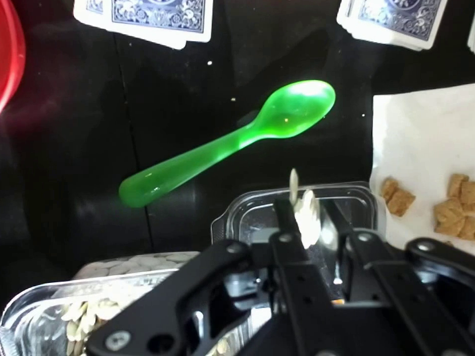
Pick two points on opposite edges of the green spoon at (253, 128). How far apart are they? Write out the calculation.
Real size ≈ 15.9 cm
Edge pixels: (119, 196), (333, 89)
Size in the image = √((333 − 119)² + (196 − 89)²) = 239 px
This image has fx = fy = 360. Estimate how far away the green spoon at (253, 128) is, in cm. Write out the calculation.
Distance from the camera = focal length × real size / size in the image = 360 × 15.9 / 239 = 23.9 cm
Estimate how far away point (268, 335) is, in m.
0.086
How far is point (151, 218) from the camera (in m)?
0.261
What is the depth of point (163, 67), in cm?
23.1
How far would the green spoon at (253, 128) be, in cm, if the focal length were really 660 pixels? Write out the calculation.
Distance from the camera = focal length × real size / size in the image = 660 × 15.9 / 239 = 43.9 cm
